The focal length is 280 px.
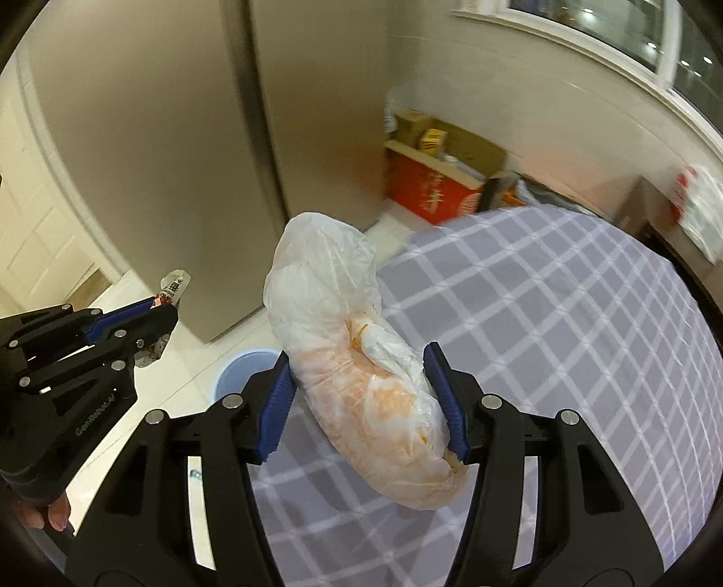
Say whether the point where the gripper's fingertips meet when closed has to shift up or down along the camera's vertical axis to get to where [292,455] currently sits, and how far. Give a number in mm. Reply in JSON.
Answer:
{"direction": "down", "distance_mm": 56}

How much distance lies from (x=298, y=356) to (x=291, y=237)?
0.145ft

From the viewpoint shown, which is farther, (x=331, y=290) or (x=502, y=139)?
(x=502, y=139)

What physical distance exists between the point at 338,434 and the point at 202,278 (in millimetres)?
756

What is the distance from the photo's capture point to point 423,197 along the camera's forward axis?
45.73 inches

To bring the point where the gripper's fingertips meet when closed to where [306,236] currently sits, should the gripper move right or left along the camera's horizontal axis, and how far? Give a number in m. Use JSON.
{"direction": "left", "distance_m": 0.022}

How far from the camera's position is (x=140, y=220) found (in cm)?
45.8

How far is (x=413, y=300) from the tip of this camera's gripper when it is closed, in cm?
6.2

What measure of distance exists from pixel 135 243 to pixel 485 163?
1.246 metres

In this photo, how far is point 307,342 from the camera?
0.310ft

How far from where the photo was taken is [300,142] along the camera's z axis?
0.669 meters

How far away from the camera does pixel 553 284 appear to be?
0.608 feet

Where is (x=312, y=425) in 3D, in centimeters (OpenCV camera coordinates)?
(-2.7, 7.8, 13.2)

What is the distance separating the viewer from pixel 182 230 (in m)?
0.564

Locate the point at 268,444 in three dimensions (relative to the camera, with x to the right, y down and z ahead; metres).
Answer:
(-0.028, 0.048, 0.067)

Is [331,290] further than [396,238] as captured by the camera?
No

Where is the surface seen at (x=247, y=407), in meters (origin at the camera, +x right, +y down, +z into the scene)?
(-0.036, 0.039, 0.074)

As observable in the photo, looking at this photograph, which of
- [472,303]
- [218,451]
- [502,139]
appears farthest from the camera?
[502,139]

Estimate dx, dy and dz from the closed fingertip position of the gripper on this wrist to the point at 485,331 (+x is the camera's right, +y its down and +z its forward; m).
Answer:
(0.076, -0.003, 0.035)

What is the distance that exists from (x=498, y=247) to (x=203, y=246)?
687mm

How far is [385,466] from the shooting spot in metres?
0.073

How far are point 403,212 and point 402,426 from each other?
4.154 ft

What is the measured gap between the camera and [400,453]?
72 millimetres

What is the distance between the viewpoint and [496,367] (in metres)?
0.149

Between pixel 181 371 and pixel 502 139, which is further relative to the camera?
pixel 502 139

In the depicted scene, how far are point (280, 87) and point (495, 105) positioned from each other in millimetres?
808

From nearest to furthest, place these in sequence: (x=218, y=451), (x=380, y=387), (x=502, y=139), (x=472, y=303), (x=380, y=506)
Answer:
(x=218, y=451) < (x=380, y=387) < (x=380, y=506) < (x=472, y=303) < (x=502, y=139)
